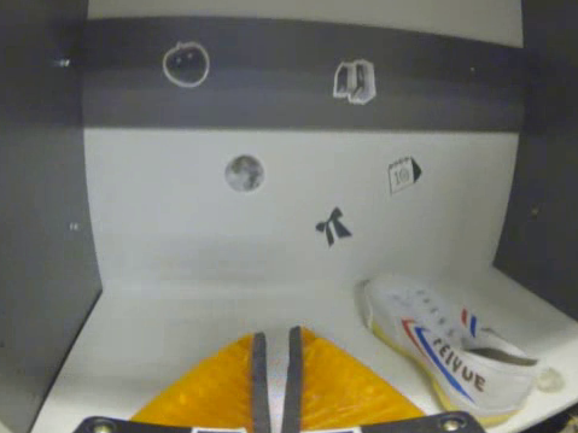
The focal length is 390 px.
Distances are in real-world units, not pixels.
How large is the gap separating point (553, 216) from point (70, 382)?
529 mm

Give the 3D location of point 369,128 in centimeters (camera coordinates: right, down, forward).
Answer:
(8.2, -9.8, 37.0)

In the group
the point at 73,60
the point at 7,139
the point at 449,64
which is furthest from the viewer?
the point at 449,64

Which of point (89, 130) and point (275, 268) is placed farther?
point (275, 268)

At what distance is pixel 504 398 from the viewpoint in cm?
21.3

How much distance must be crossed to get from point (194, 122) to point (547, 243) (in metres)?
0.43

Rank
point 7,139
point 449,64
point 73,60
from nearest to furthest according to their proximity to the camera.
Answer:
point 7,139, point 73,60, point 449,64

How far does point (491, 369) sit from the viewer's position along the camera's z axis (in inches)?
9.07

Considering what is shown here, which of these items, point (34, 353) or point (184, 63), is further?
point (184, 63)

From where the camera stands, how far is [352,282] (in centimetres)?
44.3

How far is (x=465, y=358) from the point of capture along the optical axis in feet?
0.84

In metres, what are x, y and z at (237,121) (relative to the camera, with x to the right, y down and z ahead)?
(-0.048, -0.098, 0.340)

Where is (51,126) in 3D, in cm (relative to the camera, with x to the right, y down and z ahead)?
(-19.1, -7.3, 25.9)

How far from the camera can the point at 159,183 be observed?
1.149 feet

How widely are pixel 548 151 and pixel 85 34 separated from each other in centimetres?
51.6

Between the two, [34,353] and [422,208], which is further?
[422,208]

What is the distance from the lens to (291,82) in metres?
0.34

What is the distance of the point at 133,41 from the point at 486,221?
1.540ft

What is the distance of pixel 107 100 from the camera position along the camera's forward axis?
307 millimetres

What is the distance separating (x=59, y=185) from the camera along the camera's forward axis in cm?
28.4

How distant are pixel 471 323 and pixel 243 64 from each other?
0.34m

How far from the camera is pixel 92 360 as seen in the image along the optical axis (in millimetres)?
300
